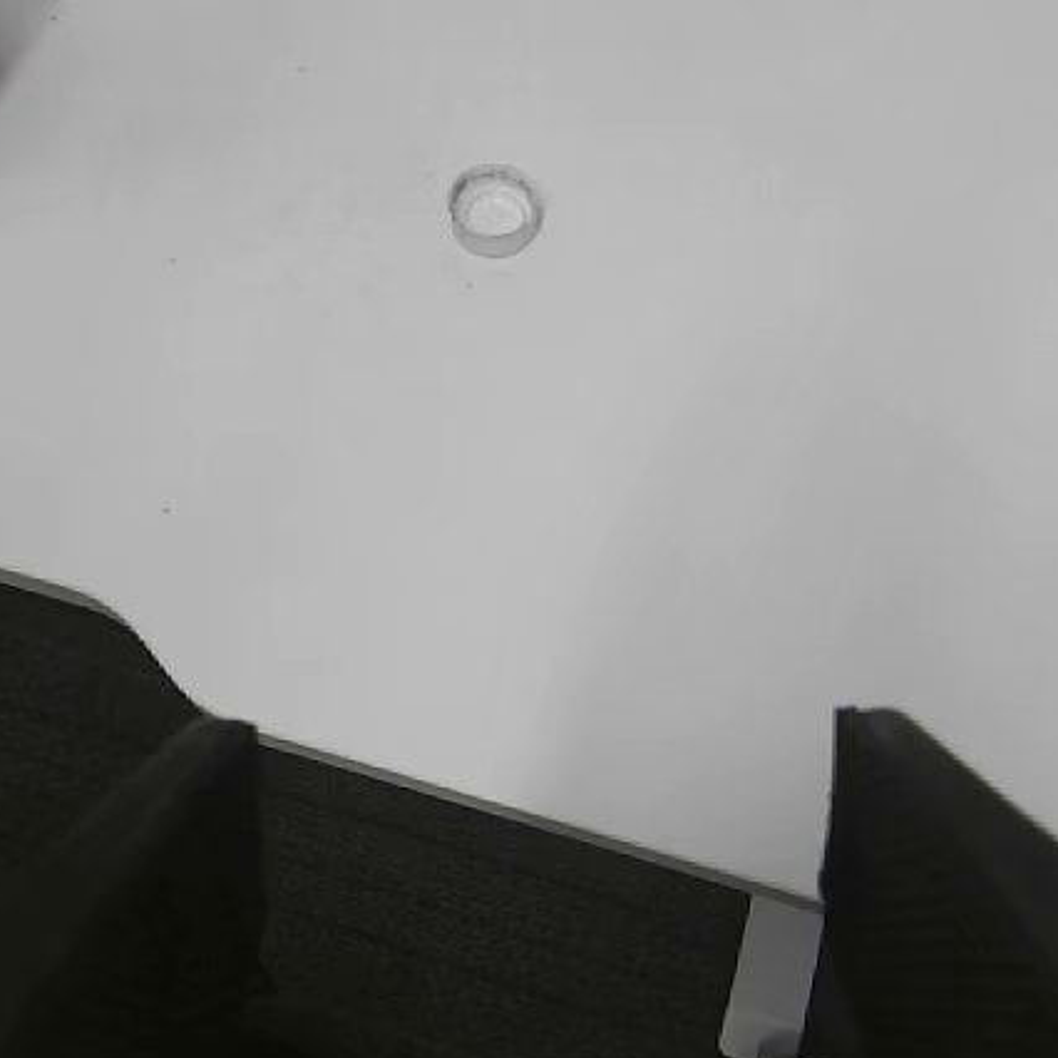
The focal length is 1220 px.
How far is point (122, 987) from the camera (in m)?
0.09
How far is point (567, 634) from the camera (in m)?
0.35
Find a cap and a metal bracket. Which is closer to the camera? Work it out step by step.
Cap: pixel (500, 209), depth ≈ 41.2 cm
Metal bracket: pixel (778, 1014), depth ≈ 93.3 cm
Compare the depths: 41.2 < 93.3
Answer: cap
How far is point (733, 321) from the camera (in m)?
0.40
